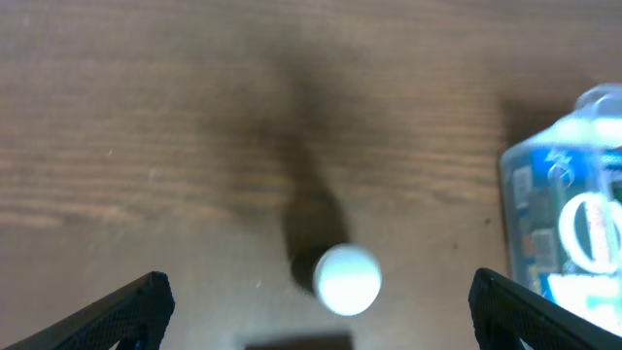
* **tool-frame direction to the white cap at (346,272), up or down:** down
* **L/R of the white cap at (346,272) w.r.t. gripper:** right
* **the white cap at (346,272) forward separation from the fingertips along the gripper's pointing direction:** 4.3 cm
